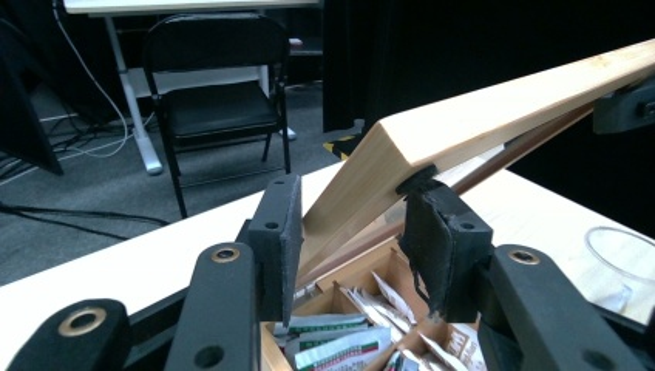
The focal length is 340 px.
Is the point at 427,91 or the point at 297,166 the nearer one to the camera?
the point at 427,91

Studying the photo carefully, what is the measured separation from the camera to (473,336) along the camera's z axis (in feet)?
0.823

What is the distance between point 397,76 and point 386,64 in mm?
77

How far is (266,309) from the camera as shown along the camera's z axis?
3.16 inches

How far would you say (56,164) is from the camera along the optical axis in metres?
1.327

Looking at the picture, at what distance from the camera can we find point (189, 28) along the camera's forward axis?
957mm

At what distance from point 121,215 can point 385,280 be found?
1.353 meters

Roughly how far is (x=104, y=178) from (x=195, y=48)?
918 millimetres

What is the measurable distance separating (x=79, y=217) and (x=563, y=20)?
1.790 metres

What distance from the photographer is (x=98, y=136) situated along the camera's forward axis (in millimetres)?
1850

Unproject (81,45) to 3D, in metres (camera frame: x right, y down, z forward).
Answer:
(-1.241, -0.704, 1.674)

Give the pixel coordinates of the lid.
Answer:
(493, 99)

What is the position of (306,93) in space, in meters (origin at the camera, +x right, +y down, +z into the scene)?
(-0.161, -0.709, 2.589)

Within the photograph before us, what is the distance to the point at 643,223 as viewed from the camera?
866mm

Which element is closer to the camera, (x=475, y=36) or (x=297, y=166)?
(x=475, y=36)

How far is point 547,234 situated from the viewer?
461 mm

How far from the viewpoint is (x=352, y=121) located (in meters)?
1.840

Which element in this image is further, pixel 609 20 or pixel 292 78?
pixel 292 78
